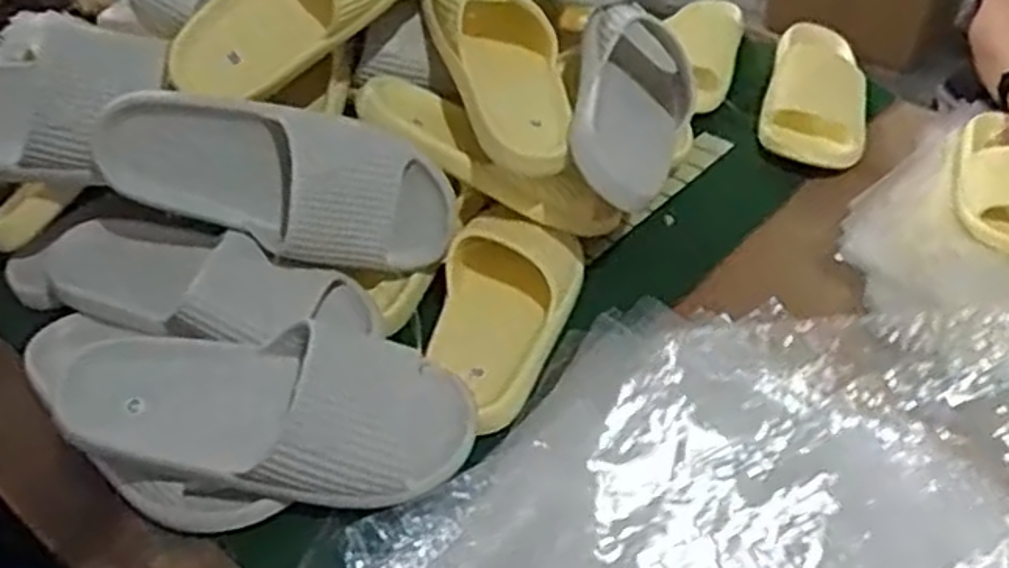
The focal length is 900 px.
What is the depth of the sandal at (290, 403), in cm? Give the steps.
Endpoints: (53, 389), (473, 436)
Actual span ≈ 27.8 cm
Span in pixels = √((473 - 53)² + (436 - 389)²) = 423 px
Depth = focal length × actual span / span in pixels = 900 × 27.8 / 423 = 59.1 cm
